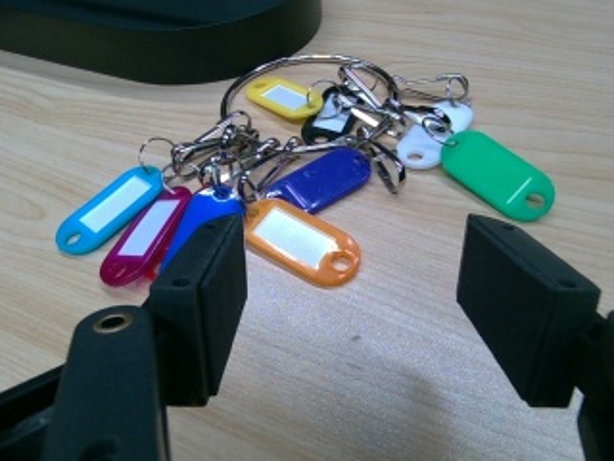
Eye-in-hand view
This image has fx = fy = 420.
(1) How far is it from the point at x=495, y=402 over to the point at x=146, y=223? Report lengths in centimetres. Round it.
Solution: 13 centimetres
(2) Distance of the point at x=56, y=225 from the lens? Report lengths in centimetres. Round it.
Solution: 17 centimetres
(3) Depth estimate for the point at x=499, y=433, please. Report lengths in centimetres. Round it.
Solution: 11 centimetres
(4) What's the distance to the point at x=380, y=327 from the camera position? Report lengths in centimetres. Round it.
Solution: 13 centimetres
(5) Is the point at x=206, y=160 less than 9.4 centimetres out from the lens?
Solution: no
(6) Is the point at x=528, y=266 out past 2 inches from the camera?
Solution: yes
